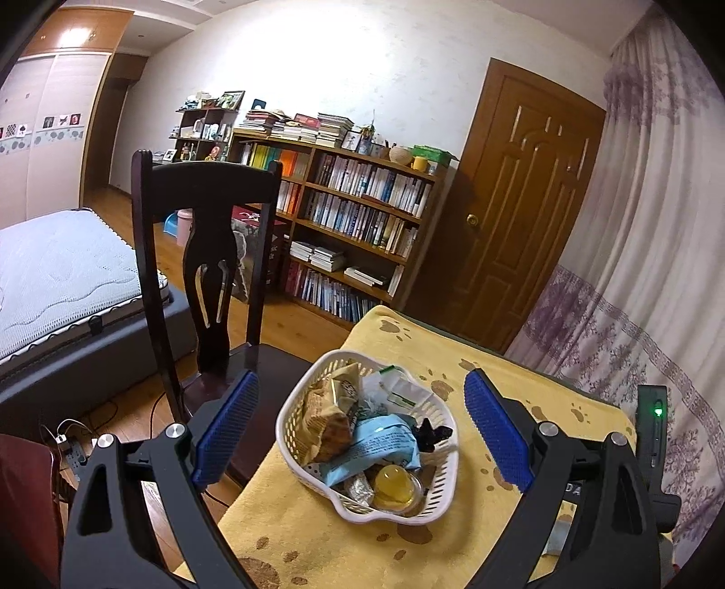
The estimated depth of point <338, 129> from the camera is 58.4 inches.
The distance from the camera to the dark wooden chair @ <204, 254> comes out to 21.4 inches.
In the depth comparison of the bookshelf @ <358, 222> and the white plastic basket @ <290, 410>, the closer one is the white plastic basket.
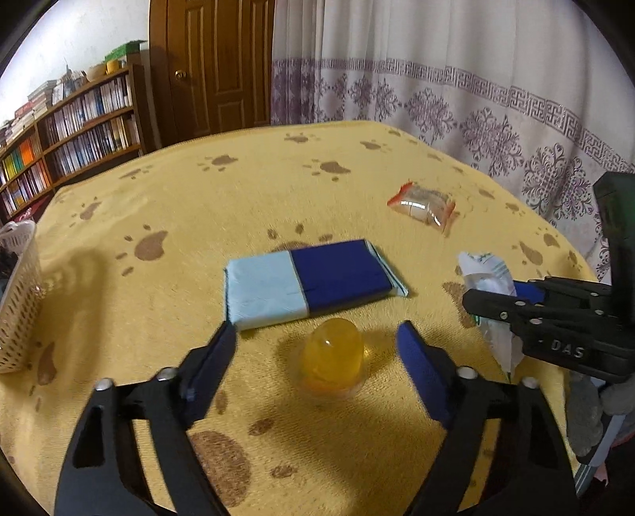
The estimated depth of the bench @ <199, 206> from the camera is 9.5 inches.
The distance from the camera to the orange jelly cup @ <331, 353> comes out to 4.1 inches.
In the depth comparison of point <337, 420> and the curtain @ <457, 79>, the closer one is point <337, 420>.
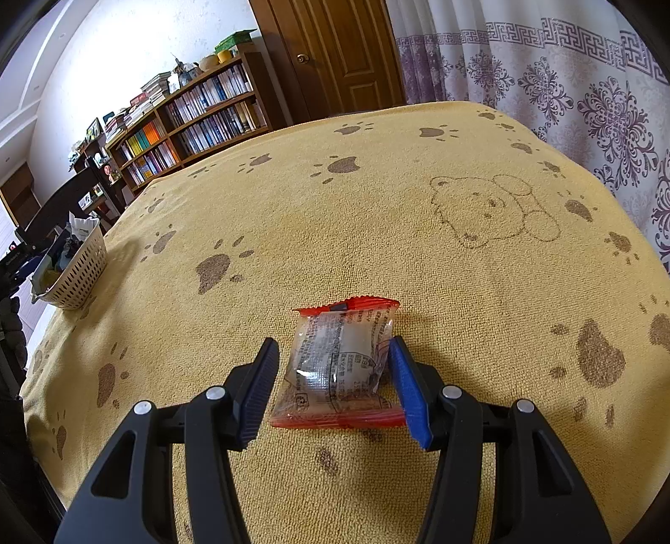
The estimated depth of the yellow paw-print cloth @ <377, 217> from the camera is 7.8 inches.
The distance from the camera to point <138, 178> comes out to 70.0 inches.
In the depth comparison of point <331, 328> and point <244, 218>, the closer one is point <331, 328>.
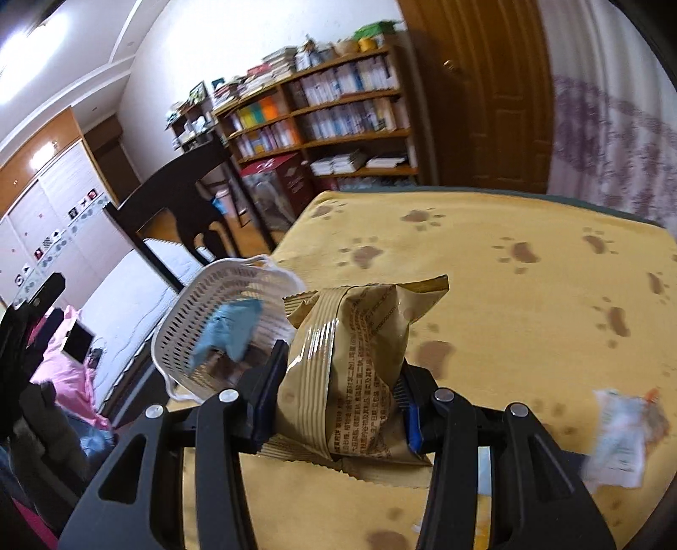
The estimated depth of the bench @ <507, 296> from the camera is 9.9 inches.
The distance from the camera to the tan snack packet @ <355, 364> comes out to 3.1 inches.
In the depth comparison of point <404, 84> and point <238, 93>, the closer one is point <404, 84>.
